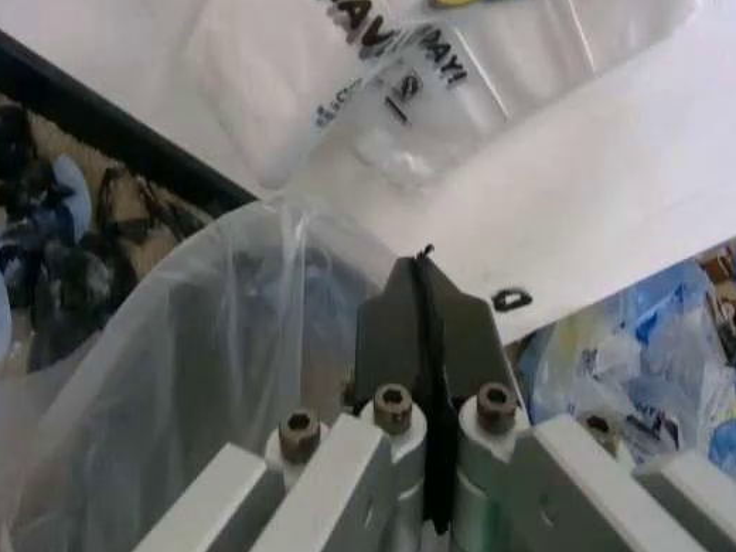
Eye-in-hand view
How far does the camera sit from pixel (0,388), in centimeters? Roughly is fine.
roughly 34 cm

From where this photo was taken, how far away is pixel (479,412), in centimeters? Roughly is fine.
roughly 9 cm

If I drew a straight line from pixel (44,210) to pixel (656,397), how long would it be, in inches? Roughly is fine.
roughly 38 in

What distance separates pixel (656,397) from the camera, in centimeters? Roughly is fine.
roughly 84 cm

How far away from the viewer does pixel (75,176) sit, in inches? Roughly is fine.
roughly 16 in

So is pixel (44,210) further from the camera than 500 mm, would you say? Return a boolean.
false

